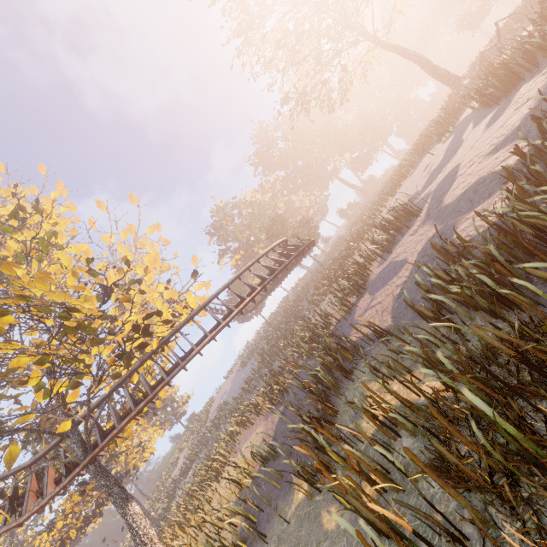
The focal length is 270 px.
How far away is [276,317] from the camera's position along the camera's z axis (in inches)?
2347

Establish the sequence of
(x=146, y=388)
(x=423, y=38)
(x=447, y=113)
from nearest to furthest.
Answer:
(x=146, y=388) < (x=447, y=113) < (x=423, y=38)

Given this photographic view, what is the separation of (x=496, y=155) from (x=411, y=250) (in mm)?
4287

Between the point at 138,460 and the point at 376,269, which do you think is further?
the point at 138,460

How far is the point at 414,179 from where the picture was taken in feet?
70.6

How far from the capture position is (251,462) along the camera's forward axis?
42.8 feet

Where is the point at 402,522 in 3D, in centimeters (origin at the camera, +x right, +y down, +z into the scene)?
(148, 286, 314)

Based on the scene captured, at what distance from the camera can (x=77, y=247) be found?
42.9ft

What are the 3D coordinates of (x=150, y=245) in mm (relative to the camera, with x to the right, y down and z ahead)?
(-6198, -1404, 13820)

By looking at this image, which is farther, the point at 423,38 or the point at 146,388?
the point at 423,38

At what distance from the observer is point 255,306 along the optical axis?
1351 inches

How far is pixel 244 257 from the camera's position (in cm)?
5903

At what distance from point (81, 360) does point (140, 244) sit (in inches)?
229

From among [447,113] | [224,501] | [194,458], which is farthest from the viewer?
[194,458]

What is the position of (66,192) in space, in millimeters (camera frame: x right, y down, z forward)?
(-13404, -5223, 17688)

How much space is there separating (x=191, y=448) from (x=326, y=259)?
38.7 metres

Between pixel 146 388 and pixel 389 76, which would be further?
pixel 389 76

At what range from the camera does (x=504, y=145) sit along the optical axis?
384 inches

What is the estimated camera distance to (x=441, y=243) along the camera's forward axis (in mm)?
9414

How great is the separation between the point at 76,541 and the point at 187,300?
46.6 meters

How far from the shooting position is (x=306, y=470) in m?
7.56

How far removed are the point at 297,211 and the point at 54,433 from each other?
54.8 meters

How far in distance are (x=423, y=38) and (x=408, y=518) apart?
2694 inches
